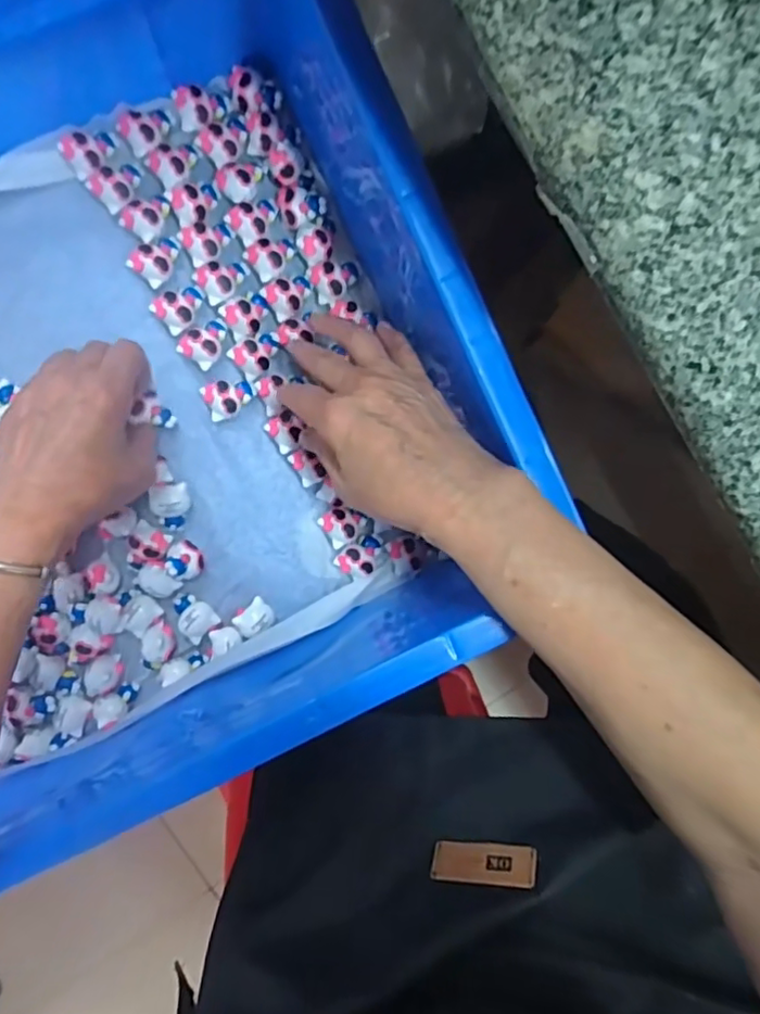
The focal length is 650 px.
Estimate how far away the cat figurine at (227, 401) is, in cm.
43.4
